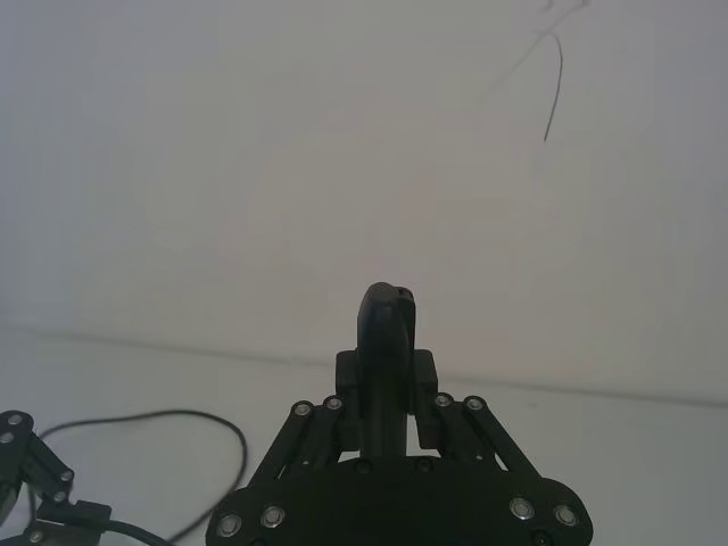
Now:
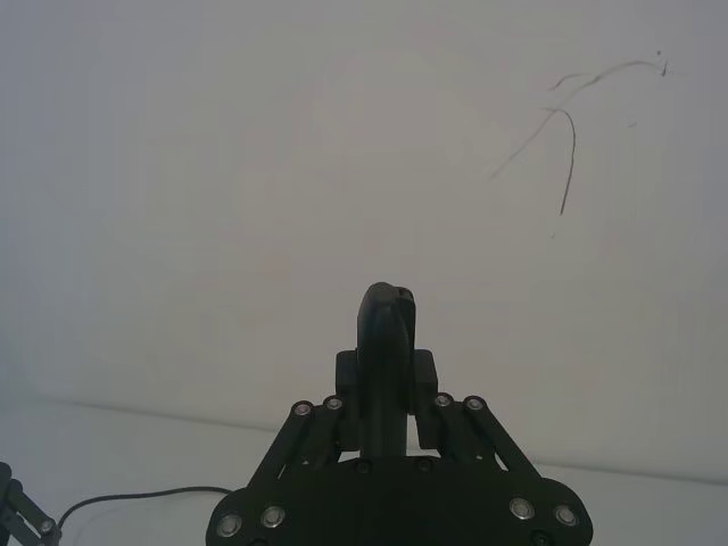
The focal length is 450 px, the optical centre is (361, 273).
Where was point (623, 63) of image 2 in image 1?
out of view
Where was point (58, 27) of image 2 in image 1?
out of view
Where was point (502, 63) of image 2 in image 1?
out of view
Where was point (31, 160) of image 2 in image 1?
out of view
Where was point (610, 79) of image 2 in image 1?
out of view
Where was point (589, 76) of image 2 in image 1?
out of view
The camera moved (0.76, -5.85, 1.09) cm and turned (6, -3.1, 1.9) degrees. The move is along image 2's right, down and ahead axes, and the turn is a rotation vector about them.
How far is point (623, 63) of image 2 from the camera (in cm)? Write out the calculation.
Same point in image 1: out of view, so can't triangulate
Depth by eye: about 41.5 cm
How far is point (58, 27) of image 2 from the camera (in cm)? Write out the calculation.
Same point in image 1: out of view, so can't triangulate
Depth by eye: about 52.8 cm
